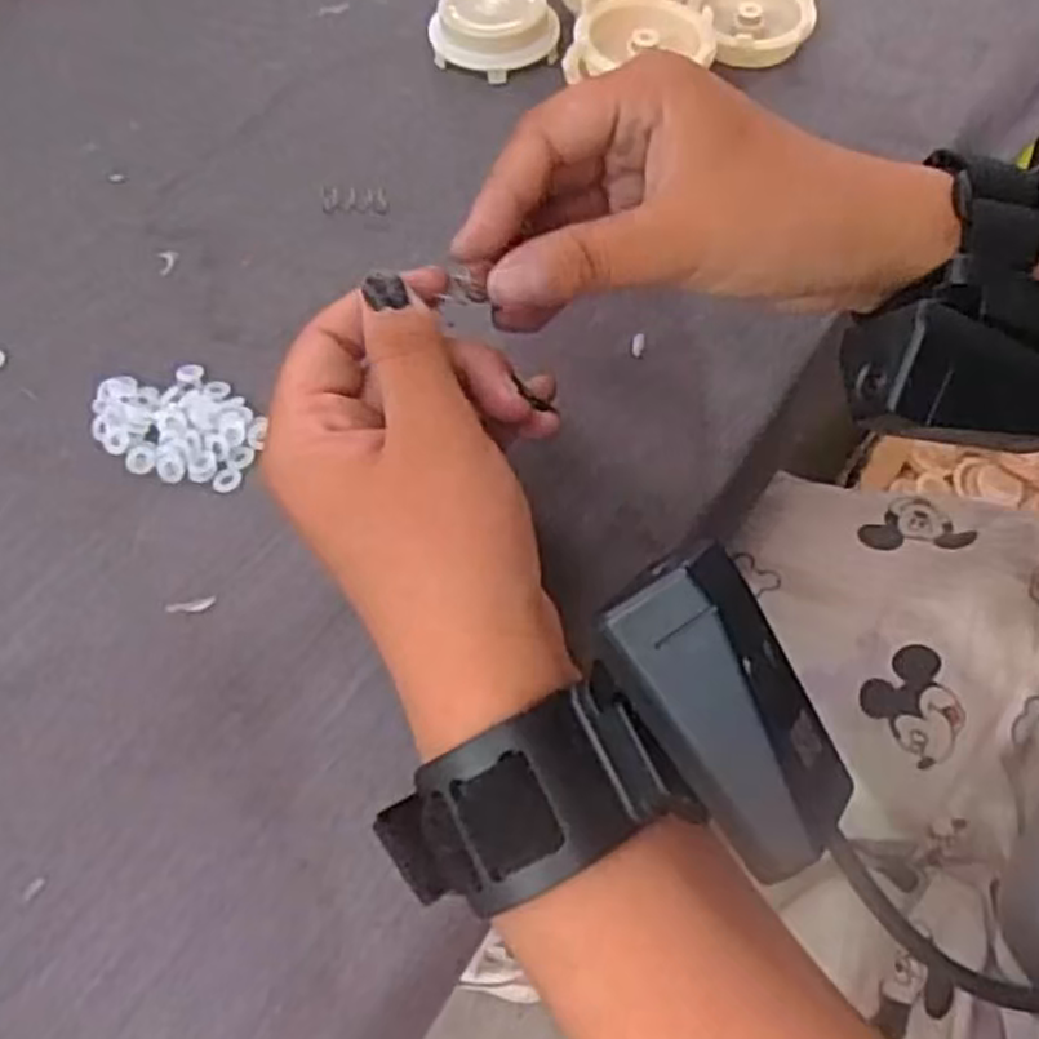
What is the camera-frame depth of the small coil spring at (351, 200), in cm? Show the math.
Edge pixels: (321, 201), (389, 203)
Physical size across the line of sight ~ 2.7 cm
Apparent size = sqrt((389 - 321)**2 + (203 - 201)**2) = 68 px
Focal length ~ 1010 px
Distance = focal length * physical size / apparent size = 1010 * 2.7 / 68 = 40.1 cm
